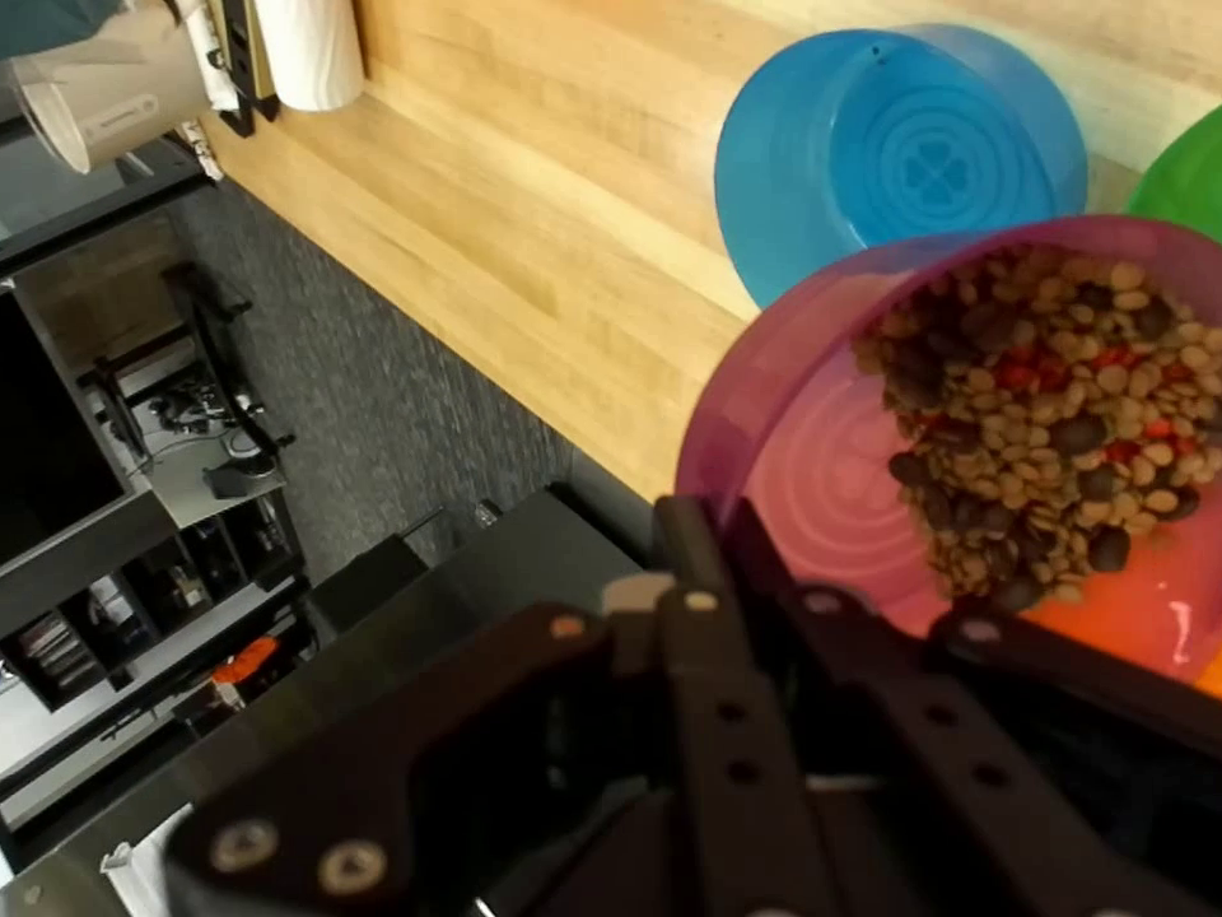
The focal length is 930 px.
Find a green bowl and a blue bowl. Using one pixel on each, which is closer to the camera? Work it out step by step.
Green bowl: pixel (1195, 177), depth ≈ 23.7 cm
Blue bowl: pixel (884, 164), depth ≈ 33.0 cm
Compare the depths: 23.7 < 33.0
Answer: green bowl
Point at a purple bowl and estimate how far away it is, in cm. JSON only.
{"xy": [828, 471], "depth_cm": 20.5}
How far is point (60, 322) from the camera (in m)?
4.08
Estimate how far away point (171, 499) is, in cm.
473.9
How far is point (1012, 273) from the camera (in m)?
0.19
